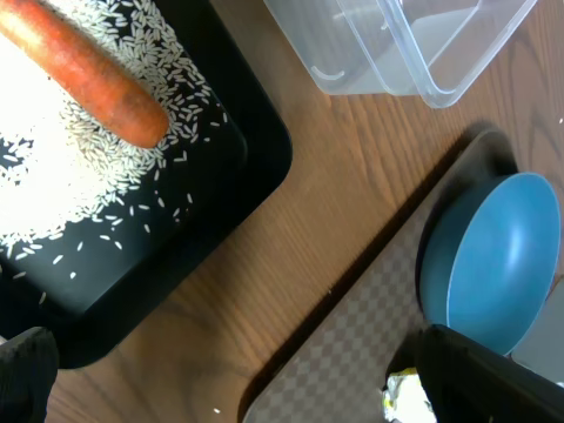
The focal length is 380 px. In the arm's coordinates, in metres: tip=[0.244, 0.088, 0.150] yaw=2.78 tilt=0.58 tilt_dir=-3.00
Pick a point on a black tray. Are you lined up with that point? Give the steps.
Black tray: pixel (95, 307)
Spot straight below the gripper: (107, 224)
Error right in the image ≈ -0.010 m
Error up in the image ≈ -0.051 m
Image right, in the arm's axes = (cos(yaw), sin(yaw)) = (cos(2.78), sin(2.78)) = (-0.935, 0.354)
Image up, in the arm's axes = (-sin(yaw), cos(yaw)) = (-0.354, -0.935)
Move = error right × image right + error up × image up = -0.010 × (-0.935, 0.354) + (-0.051) × (-0.354, -0.935) = (0.027, 0.044) m
Goal = tip + move = (0.244, 0.088) + (0.027, 0.044) = (0.271, 0.132) m
Length of the move = √(0.027² + 0.044²) = 0.052 m
Lined up (within 0.02 m)? 0.052 ≥ 0.02, so no
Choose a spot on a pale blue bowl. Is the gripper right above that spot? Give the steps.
Pale blue bowl: pixel (491, 250)
Spot straight below the gripper: (107, 224)
Error right in the image ≈ 0.415 m
Error up in the image ≈ -0.071 m
Image right, in the arm's axes = (cos(yaw), sin(yaw)) = (cos(2.78), sin(2.78)) = (-0.935, 0.354)
Image up, in the arm's axes = (-sin(yaw), cos(yaw)) = (-0.354, -0.935)
Move = error right × image right + error up × image up = 0.415 × (-0.935, 0.354) + (-0.071) × (-0.354, -0.935) = (-0.363, 0.213) m
Goal = tip + move = (0.244, 0.088) + (-0.363, 0.213) = (-0.119, 0.301) m
Length of the move = √((-0.363)² + 0.213²) = 0.421 m
Lined up (within 0.02 m)? 0.421 ≥ 0.02, so no
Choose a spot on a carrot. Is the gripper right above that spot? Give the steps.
Carrot: pixel (59, 47)
Spot straight below the gripper: (107, 224)
Error right in the image ≈ -0.022 m
Error up in the image ≈ 0.093 m
Image right, in the arm's axes = (cos(yaw), sin(yaw)) = (cos(2.78), sin(2.78)) = (-0.935, 0.354)
Image up, in the arm's axes = (-sin(yaw), cos(yaw)) = (-0.354, -0.935)
Move = error right × image right + error up × image up = -0.022 × (-0.935, 0.354) + 0.093 × (-0.354, -0.935) = (-0.012, -0.095) m
Goal = tip + move = (0.244, 0.088) + (-0.012, -0.095) = (0.232, -0.007) m
Length of the move = √((-0.012)² + (-0.095)²) = 0.096 m
Lined up (within 0.02 m)? 0.096 ≥ 0.02, so no
